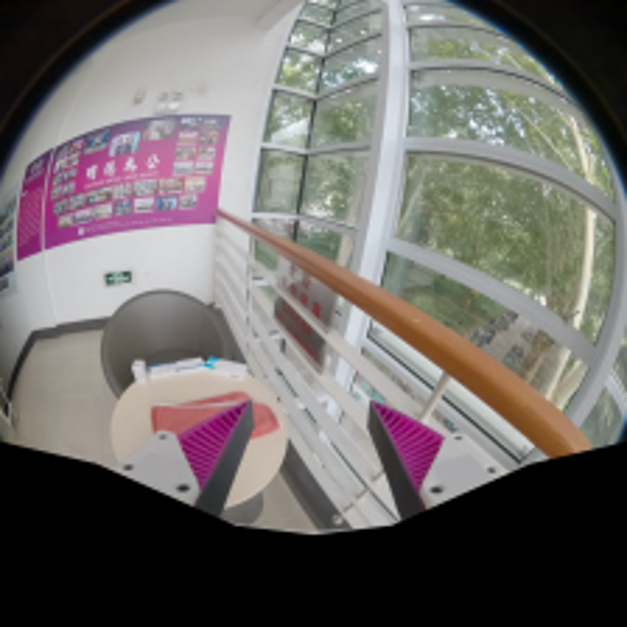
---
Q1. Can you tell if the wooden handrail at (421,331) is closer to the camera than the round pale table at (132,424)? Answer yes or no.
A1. Yes.

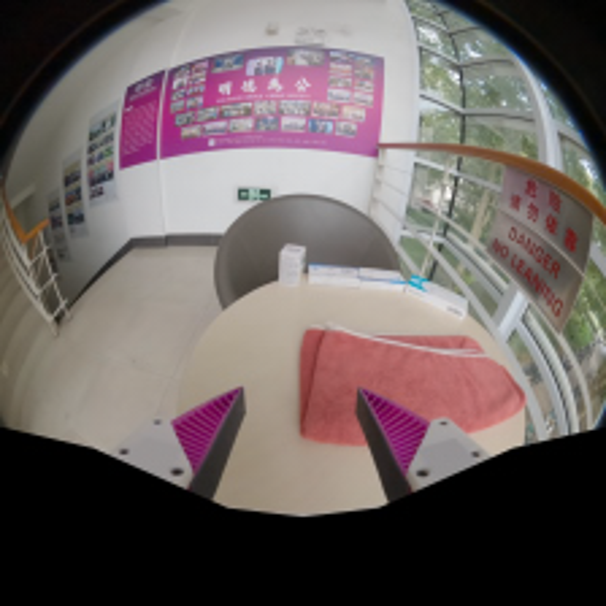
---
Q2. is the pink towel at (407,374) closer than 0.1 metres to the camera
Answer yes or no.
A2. No.

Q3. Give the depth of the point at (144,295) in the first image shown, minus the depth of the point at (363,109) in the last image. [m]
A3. -0.32

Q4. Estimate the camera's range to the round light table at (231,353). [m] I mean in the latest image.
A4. 0.33

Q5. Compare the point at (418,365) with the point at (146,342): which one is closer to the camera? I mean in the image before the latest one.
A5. point at (146,342)

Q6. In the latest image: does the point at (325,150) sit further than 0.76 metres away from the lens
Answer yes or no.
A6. Yes.

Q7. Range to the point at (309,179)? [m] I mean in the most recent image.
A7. 2.00

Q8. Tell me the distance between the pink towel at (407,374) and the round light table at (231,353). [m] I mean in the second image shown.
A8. 0.25

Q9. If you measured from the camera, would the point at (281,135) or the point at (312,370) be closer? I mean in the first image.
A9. point at (312,370)

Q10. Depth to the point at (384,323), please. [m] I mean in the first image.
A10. 0.49

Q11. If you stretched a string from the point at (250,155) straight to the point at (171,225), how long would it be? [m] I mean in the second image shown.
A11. 1.20

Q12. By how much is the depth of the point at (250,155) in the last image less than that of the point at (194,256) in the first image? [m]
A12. 0.43

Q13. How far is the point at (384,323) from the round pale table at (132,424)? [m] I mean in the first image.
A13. 0.79

